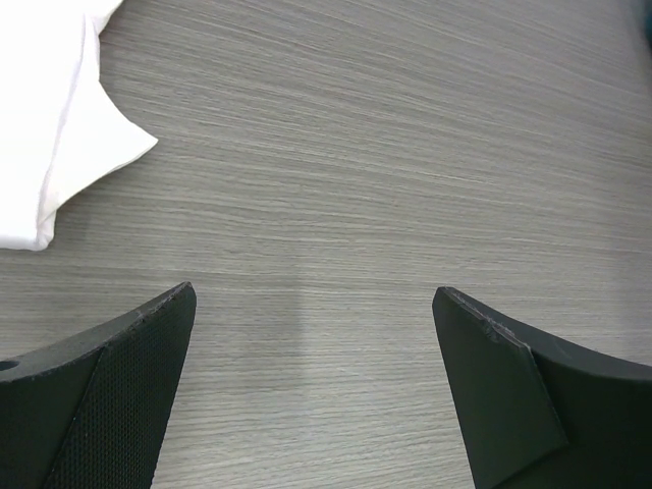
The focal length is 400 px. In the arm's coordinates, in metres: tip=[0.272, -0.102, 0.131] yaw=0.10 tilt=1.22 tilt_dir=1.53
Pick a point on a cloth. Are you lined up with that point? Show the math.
Cloth: pixel (66, 137)
Going straight down, the gripper lands at: (249, 329)
Gap right in the image ≈ -0.108 m
Gap up in the image ≈ 0.086 m
Image right, in the arm's axes = (cos(yaw), sin(yaw)) = (cos(0.10), sin(0.10)) = (0.995, 0.100)
Image up, in the arm's axes = (-sin(yaw), cos(yaw)) = (-0.100, 0.995)
Move = gap right × image right + gap up × image up = -0.108 × (0.995, 0.100) + 0.086 × (-0.100, 0.995) = (-0.116, 0.075) m
New position = tip + move = (0.272, -0.102) + (-0.116, 0.075) = (0.156, -0.027) m
Length of the move = √((-0.116)² + 0.075²) = 0.138 m
Lined up (within 0.02 m)? 0.138 ≥ 0.02, so no
